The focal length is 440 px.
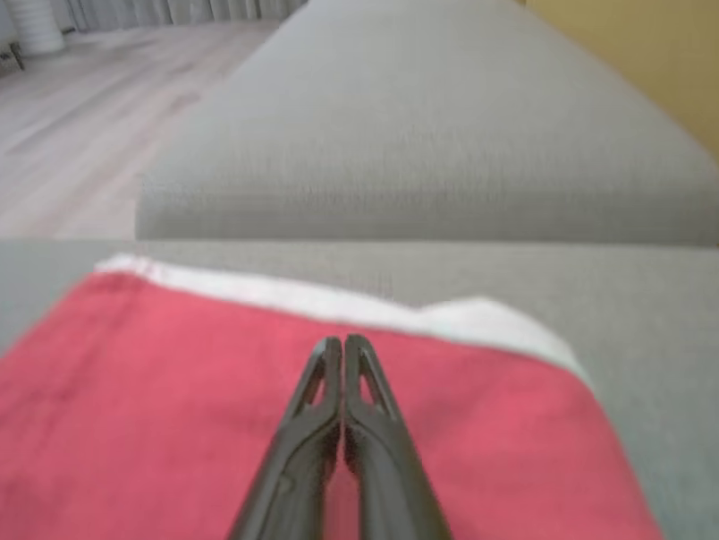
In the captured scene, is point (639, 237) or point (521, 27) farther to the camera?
point (521, 27)

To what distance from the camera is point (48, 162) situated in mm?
1335

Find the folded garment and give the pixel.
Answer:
(139, 423)

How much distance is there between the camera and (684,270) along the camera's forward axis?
21.5 cm

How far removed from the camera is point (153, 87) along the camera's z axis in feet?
6.316

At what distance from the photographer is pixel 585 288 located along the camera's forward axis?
20.1 cm

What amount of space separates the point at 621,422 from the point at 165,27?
3.701m

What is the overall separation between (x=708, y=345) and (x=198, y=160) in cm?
39.5

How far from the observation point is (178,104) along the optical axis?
1722mm

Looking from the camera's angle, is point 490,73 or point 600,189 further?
point 490,73

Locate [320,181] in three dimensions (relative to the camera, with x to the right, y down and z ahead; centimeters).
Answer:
(-3.4, -7.5, 38.7)

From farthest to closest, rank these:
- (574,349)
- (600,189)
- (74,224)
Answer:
(74,224), (600,189), (574,349)

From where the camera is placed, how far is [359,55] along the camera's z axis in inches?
23.49

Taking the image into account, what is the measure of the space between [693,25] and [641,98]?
10.7 cm

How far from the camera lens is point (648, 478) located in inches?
4.78

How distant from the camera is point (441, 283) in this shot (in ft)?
0.674

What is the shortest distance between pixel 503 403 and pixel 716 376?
3.51 inches

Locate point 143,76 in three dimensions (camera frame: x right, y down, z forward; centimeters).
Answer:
(-100.2, -89.3, 208.0)
